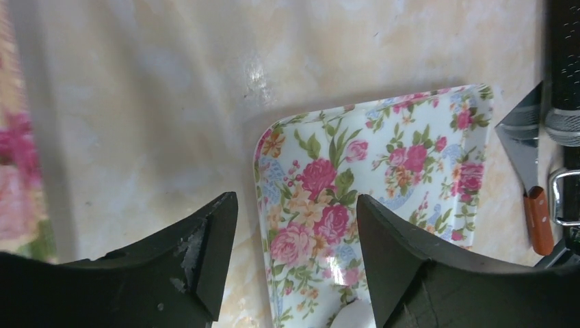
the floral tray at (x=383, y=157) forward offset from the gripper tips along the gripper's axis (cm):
6.4
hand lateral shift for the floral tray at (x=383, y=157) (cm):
right by 6.6
